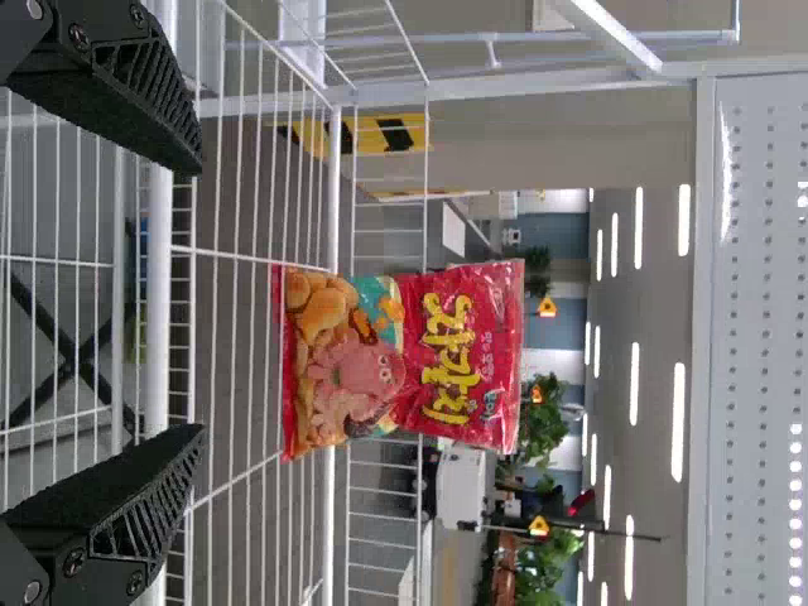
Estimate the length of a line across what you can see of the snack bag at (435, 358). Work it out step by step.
Real size ≈ 20.5 cm
Opposite edges: (283, 362), (519, 357)
Size in pixels = √((519 − 283)² + (362 − 357)²) = 236 px
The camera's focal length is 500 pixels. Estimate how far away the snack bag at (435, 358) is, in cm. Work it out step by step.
Distance = focal length × real size / size in pixels = 500 × 20.5 / 236 = 43.4 cm
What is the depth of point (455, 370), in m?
0.417
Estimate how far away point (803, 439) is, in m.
0.416
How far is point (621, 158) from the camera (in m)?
1.699
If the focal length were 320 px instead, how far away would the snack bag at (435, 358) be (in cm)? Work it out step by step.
Distance = focal length × real size / size in pixels = 320 × 20.5 / 236 = 27.8 cm
